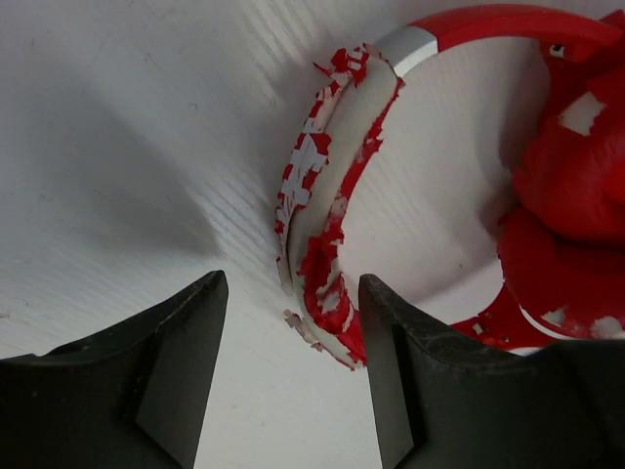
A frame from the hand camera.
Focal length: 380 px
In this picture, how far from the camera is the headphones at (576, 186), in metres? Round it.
0.15 m
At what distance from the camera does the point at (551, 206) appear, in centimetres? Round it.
16 cm
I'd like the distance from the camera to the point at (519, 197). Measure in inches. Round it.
7 in
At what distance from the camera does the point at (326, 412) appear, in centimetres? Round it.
27 cm
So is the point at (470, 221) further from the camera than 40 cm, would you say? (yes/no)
no
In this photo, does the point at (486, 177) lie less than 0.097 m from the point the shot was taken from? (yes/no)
no
